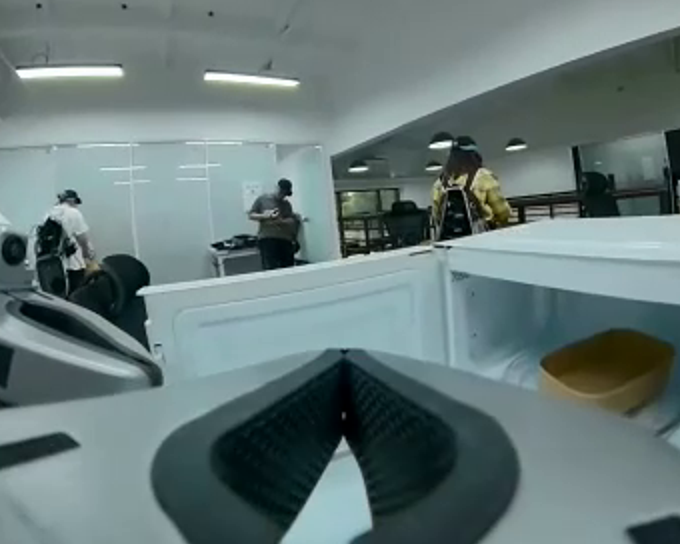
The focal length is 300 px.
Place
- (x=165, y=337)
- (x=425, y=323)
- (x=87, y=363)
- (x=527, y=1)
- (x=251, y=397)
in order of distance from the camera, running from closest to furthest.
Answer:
(x=251, y=397), (x=87, y=363), (x=165, y=337), (x=425, y=323), (x=527, y=1)

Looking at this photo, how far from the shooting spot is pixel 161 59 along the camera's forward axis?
324.8cm

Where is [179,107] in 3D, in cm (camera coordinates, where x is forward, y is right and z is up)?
(361.3, -237.7, 227.7)

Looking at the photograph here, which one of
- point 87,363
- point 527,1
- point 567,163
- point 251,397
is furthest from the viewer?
point 567,163

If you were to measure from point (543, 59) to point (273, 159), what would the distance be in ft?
12.701

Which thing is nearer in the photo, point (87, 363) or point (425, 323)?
point (87, 363)

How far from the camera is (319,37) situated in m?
3.394

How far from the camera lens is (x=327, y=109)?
467.9cm

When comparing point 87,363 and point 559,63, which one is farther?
point 559,63

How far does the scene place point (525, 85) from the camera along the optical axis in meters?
2.275

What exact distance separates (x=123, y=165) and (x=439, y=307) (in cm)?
458.5

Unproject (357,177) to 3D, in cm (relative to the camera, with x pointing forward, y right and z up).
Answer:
(526.3, 31.2, 170.5)

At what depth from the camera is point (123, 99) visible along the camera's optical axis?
3.225 m

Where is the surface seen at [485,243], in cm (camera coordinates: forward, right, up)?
(34.6, 17.5, 3.0)

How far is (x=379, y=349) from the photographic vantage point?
1.259ft

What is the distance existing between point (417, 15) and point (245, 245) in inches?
142.16

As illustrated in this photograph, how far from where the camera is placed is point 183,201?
393.3 centimetres

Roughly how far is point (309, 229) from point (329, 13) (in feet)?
10.939

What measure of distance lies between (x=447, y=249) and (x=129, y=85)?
4.918 meters

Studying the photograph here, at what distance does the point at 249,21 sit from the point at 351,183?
10.286 ft

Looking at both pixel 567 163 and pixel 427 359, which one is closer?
pixel 427 359

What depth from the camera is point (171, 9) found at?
2385 mm

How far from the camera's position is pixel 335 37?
11.242 feet
